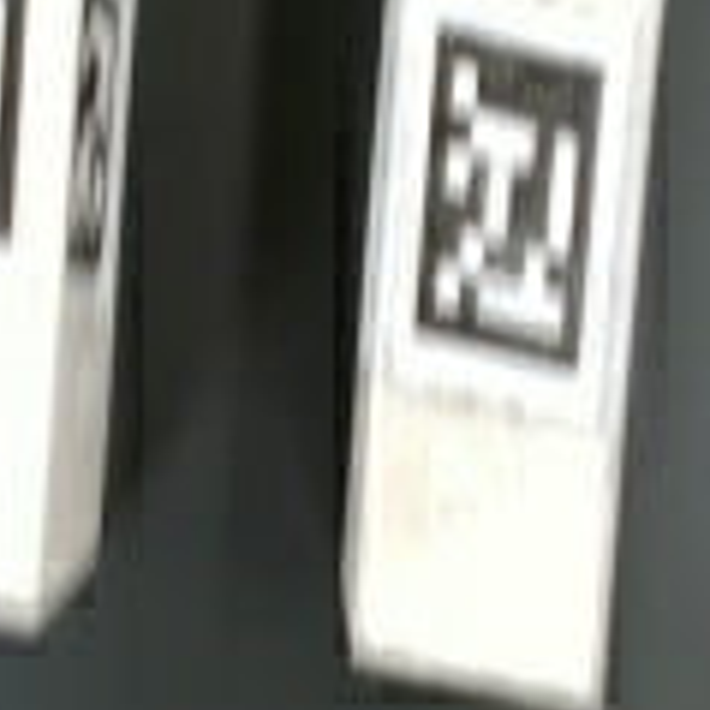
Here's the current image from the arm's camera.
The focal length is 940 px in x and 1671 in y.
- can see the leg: Yes.
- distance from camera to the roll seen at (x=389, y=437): No roll visible.
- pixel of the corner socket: Not in view.
